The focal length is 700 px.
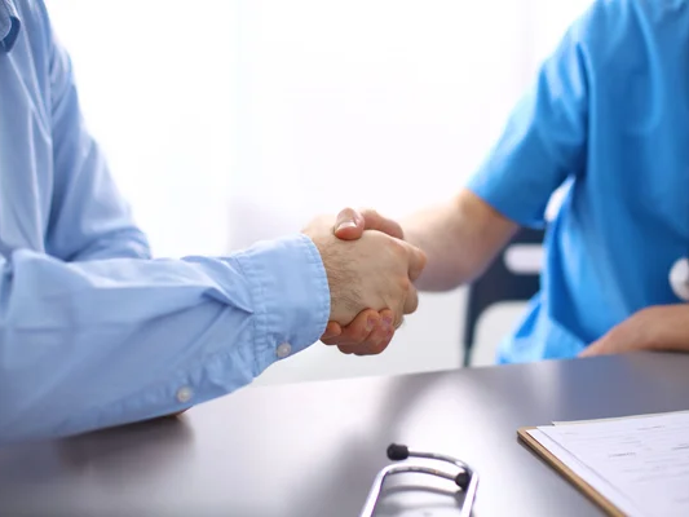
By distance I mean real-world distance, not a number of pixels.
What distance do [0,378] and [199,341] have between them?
144 mm

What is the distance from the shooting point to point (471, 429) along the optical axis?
62cm

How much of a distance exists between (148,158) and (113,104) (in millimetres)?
136

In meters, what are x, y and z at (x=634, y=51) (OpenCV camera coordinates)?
(0.44, -0.32, 1.07)

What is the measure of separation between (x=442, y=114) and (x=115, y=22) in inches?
32.2

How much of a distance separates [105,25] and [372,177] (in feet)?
2.34

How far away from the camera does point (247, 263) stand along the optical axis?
62cm

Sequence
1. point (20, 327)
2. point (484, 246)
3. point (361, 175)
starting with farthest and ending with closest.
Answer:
1. point (361, 175)
2. point (484, 246)
3. point (20, 327)

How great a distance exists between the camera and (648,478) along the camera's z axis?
50 cm

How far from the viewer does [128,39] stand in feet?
4.98

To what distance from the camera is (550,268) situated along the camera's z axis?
3.84 feet

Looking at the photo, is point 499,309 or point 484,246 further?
point 499,309

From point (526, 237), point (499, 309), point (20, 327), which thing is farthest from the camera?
point (499, 309)

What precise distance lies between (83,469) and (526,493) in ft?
1.10

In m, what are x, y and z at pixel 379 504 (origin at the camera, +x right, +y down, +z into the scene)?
(0.02, 0.17, 0.49)

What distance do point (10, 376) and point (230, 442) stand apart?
0.18 meters

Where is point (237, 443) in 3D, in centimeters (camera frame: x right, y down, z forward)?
(-9, 16, 59)

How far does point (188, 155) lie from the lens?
161 cm

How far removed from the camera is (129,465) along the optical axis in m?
0.55

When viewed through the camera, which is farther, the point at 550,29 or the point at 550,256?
the point at 550,29

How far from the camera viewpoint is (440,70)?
179 cm

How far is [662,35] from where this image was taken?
104 centimetres

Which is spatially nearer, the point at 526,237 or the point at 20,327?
the point at 20,327
